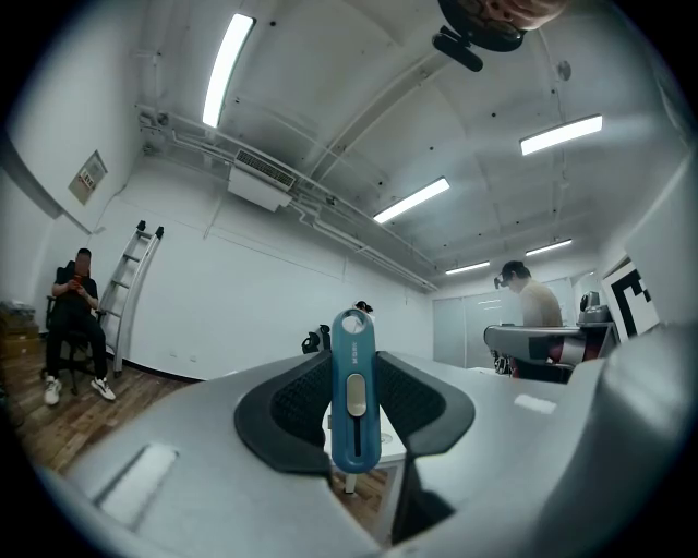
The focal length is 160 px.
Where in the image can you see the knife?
[356,397]

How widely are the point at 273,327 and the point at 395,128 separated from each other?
40.094 feet

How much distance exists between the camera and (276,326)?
8704mm

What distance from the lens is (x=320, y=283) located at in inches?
439.45

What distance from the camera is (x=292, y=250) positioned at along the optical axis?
1034.1cm

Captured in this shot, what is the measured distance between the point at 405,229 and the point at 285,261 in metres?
10.314

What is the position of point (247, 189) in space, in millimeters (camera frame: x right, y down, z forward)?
(-6068, -4906, 7460)

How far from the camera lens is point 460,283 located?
54.961 feet

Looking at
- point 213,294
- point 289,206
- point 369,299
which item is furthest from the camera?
point 369,299

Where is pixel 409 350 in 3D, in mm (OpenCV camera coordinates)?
(5253, 7383, 15939)

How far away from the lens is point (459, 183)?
8934 mm

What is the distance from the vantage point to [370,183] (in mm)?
9721

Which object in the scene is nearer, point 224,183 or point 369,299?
point 224,183

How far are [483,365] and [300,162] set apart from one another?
850.37 inches

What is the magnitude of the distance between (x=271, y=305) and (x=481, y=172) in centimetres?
1485.7

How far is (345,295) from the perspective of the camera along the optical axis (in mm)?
12303

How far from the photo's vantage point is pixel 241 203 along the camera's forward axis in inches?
335.57

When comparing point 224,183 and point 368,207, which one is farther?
point 368,207
